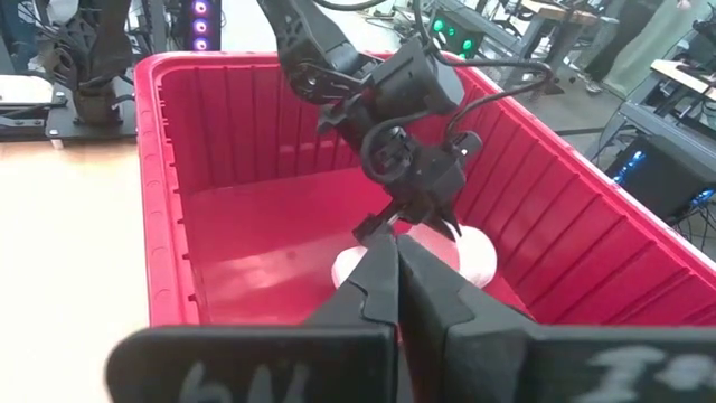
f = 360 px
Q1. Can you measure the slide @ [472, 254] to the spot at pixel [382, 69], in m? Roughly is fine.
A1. approx. 0.25 meters

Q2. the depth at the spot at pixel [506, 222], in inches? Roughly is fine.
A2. approx. 20 inches

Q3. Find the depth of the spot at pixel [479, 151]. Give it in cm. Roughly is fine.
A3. approx. 54 centimeters

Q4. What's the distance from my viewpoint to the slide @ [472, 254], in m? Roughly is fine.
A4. approx. 0.46 meters

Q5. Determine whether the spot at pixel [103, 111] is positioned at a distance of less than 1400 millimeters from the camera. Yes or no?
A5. yes

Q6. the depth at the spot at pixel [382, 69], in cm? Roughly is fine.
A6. approx. 36 centimeters

